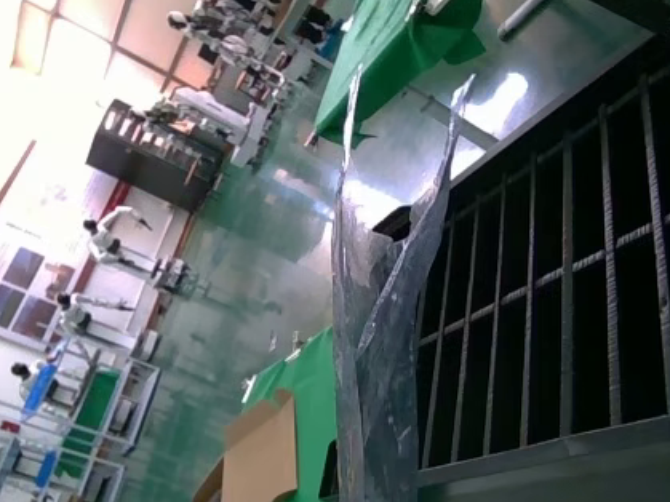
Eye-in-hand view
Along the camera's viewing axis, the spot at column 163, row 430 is seventeen feet out.
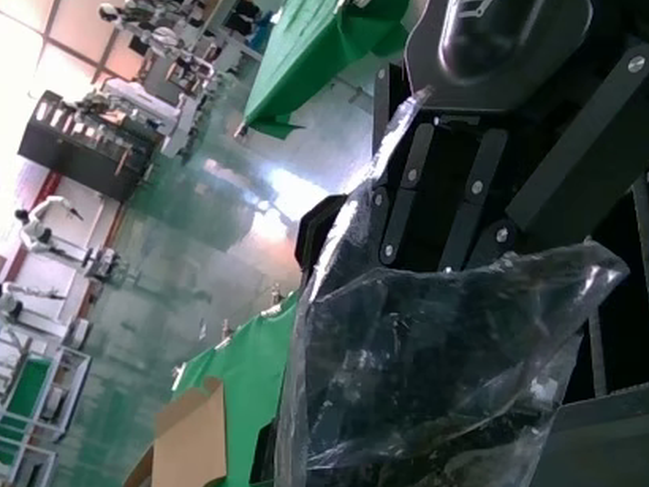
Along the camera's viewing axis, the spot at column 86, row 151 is twenty-five feet out.
